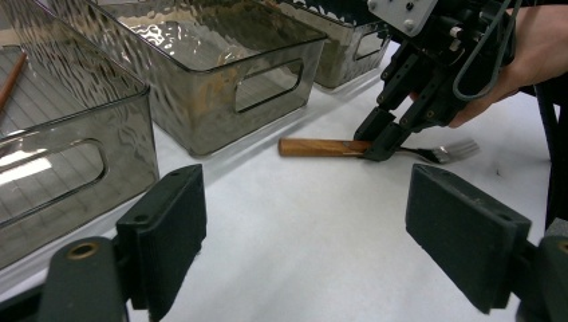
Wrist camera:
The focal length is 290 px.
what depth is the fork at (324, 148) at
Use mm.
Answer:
260
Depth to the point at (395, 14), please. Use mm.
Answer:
200
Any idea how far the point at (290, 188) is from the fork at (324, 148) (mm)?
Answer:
55
